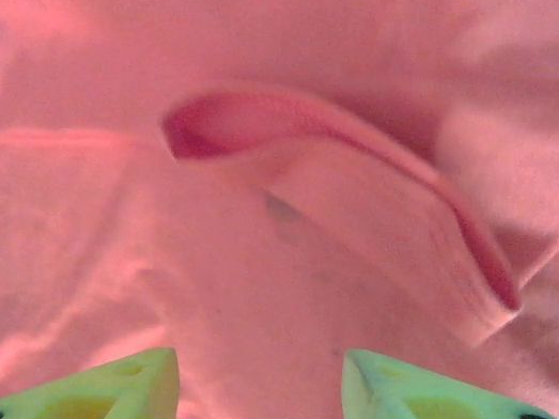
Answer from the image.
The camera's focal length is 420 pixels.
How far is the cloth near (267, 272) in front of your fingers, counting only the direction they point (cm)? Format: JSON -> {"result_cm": 10.2}
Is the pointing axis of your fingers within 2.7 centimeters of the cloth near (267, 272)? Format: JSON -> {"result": false}
